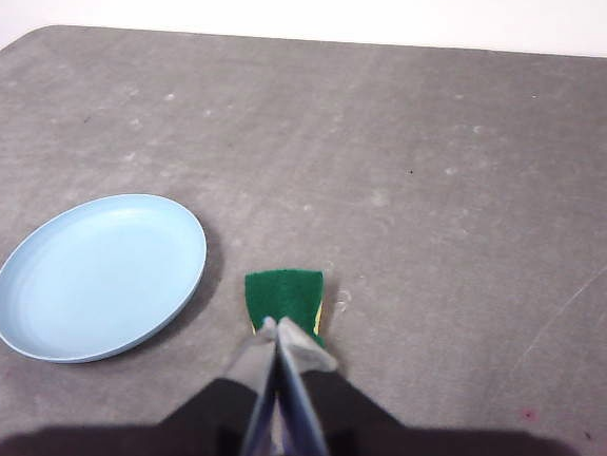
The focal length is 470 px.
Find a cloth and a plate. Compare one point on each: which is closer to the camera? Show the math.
Cloth: pixel (285, 296), depth: about 38.6 cm
Plate: pixel (99, 276), depth: about 46.9 cm
Depths: 38.6 < 46.9
Answer: cloth
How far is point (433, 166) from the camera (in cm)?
52.1
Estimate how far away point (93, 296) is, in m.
0.45
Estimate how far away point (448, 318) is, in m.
0.39
